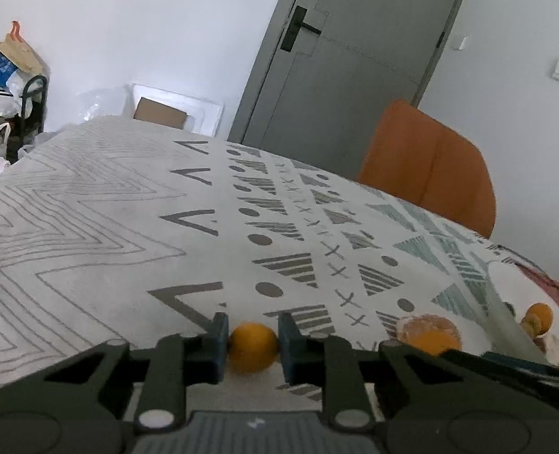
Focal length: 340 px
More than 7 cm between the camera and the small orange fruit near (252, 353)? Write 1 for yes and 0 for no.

1

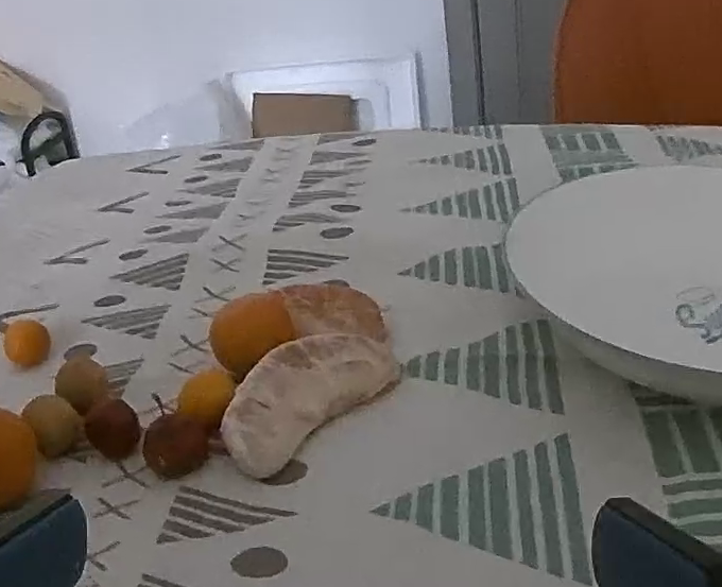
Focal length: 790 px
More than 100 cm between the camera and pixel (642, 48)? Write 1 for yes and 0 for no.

0

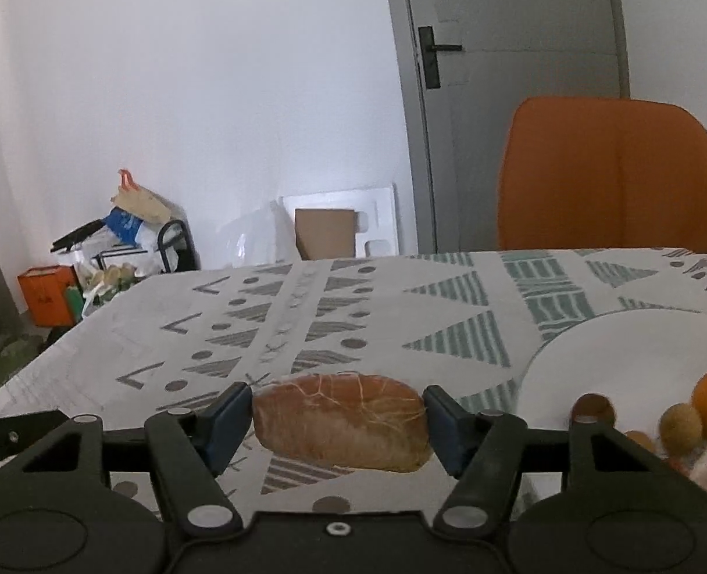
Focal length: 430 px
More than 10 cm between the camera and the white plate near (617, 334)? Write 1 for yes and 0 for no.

1

